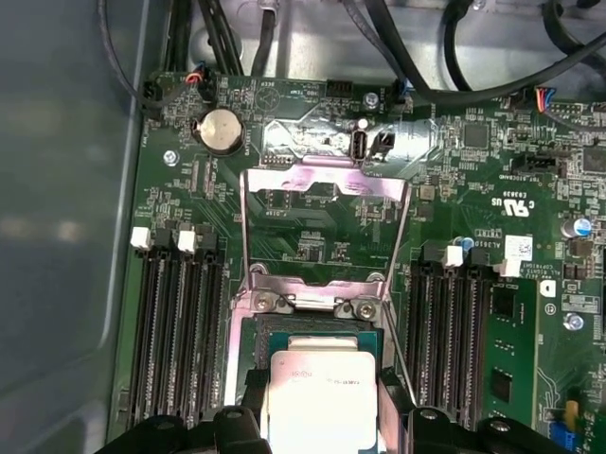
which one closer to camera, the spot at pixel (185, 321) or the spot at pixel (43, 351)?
The spot at pixel (43, 351)
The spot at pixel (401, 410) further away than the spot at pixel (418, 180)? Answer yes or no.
No
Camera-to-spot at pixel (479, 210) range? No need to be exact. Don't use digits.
Eighteen centimetres
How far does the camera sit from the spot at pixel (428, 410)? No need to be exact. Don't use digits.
Eleven centimetres
